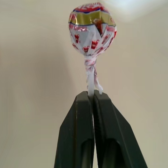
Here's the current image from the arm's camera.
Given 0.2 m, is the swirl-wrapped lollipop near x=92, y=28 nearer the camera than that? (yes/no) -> Yes.
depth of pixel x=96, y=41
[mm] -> It's about 86 mm away.
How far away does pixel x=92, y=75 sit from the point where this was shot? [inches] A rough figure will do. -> 4 in from the camera.
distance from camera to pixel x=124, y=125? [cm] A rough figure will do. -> Roughly 7 cm.
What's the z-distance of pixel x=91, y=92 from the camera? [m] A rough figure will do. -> It's 0.09 m away.
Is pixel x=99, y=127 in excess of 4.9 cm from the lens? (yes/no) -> Yes.
